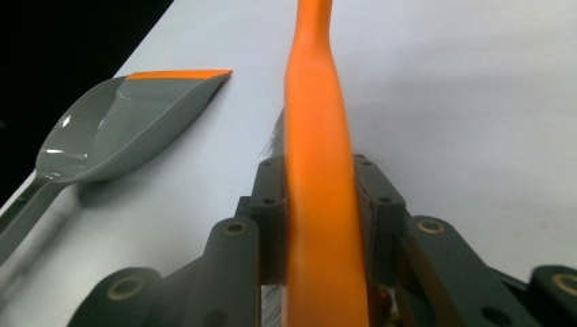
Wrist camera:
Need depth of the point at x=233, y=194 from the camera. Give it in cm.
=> 18 centimetres
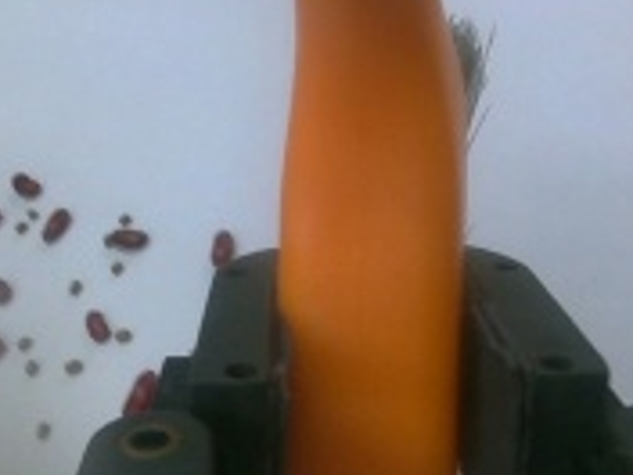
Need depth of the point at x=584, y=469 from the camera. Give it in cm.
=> 7 centimetres
